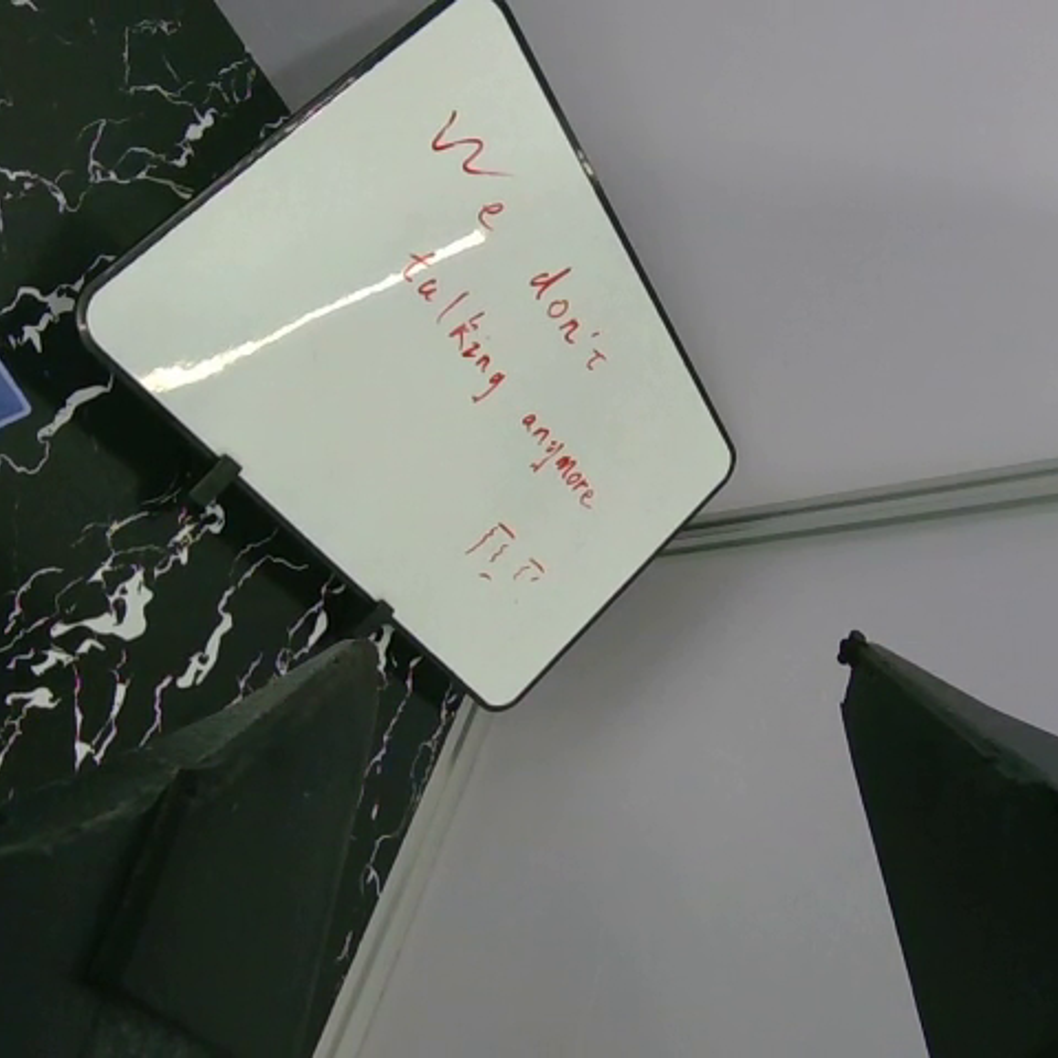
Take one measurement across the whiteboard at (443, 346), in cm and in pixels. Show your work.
True size ≈ 29.2 cm
Edges: (282, 516), (596, 185)
Size in the image = √((596 - 282)² + (516 - 185)²) = 456 px
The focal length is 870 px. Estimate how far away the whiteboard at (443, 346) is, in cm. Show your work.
Depth = focal length × true size / size in the image = 870 × 29.2 / 456 = 55.7 cm
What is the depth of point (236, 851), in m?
0.094
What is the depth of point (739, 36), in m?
0.506
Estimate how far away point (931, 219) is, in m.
0.561
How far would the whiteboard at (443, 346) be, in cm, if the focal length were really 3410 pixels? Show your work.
Depth = focal length × true size / size in the image = 3410 × 29.2 / 456 = 218.4 cm
